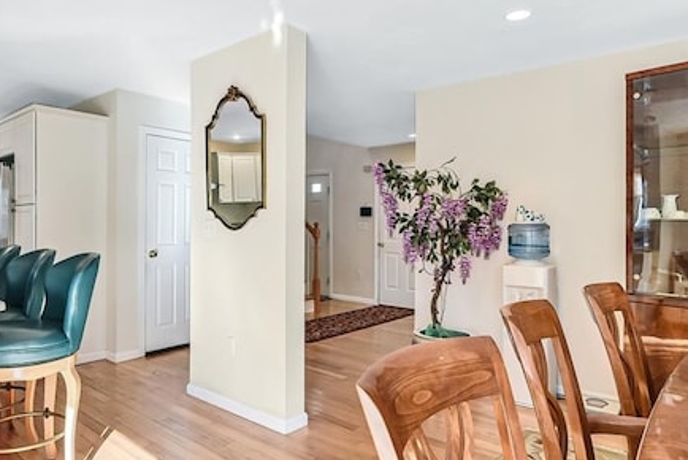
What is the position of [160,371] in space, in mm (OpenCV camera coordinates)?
(-1496, 1157, 3646)

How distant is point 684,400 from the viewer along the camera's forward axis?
1223mm

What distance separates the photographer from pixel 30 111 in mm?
3725

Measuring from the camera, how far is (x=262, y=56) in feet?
9.16

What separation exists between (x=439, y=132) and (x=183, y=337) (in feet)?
9.83

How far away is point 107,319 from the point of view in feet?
13.0

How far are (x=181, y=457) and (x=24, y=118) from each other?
3280 mm

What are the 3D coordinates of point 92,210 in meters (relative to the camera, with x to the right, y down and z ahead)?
(-2.25, -0.18, 3.97)

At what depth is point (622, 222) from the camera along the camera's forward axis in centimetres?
327

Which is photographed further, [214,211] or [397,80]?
[397,80]

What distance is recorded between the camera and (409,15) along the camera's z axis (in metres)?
2.63

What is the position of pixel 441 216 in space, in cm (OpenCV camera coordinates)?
(70, -10, 363)

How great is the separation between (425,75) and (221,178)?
68.7 inches

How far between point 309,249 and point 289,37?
4.78 metres

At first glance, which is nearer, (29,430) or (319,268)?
(29,430)

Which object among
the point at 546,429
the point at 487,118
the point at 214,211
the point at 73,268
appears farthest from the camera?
the point at 487,118

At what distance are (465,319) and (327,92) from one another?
2.18 metres

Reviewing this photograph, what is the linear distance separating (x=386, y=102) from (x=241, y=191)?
2031 millimetres

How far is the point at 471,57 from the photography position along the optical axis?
131 inches

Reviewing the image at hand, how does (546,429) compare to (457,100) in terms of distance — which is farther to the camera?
(457,100)

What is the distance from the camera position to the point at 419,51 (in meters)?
3.18

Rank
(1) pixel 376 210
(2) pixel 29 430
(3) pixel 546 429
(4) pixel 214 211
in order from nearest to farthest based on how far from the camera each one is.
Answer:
1. (3) pixel 546 429
2. (2) pixel 29 430
3. (4) pixel 214 211
4. (1) pixel 376 210

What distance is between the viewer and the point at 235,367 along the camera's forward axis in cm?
293
